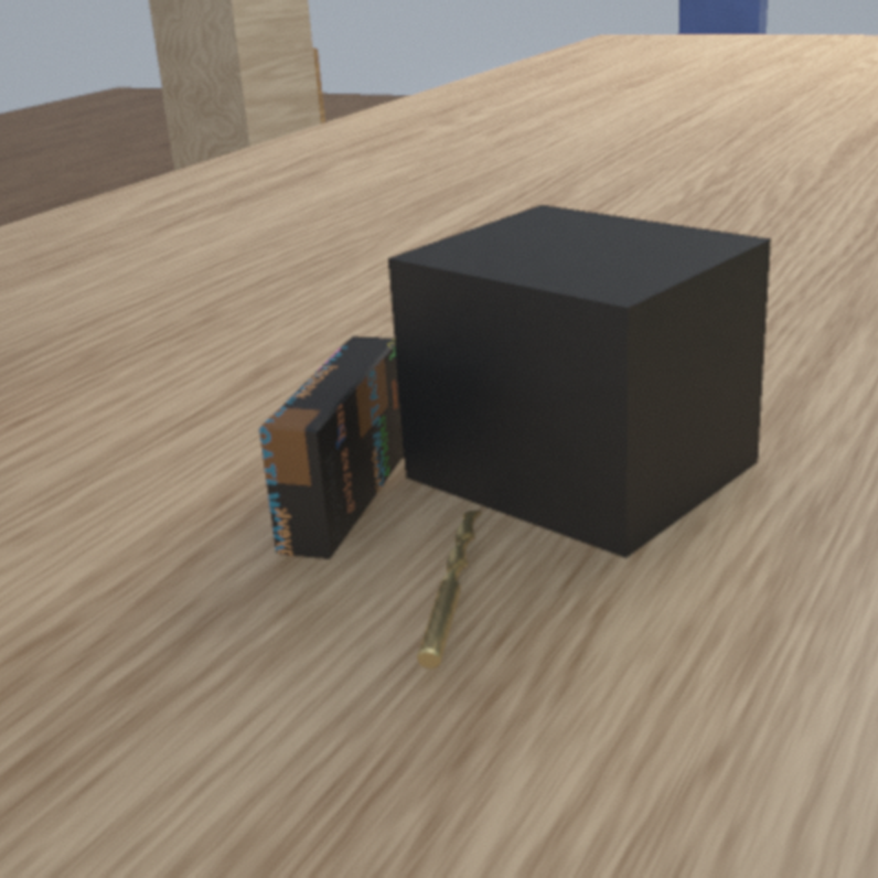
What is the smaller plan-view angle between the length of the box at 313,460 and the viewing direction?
approximately 18 deg
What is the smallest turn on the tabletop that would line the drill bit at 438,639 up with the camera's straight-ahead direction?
approximately 11 deg
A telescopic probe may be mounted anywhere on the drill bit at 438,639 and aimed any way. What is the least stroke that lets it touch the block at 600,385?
approximately 0.3 in
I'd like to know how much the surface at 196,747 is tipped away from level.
approximately 0 deg
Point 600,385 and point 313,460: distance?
approximately 2.9 in
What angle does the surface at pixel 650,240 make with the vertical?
approximately 90 deg
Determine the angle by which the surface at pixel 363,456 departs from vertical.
approximately 0 deg
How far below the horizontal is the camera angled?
approximately 25 deg
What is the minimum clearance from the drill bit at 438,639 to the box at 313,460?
approximately 1.1 in
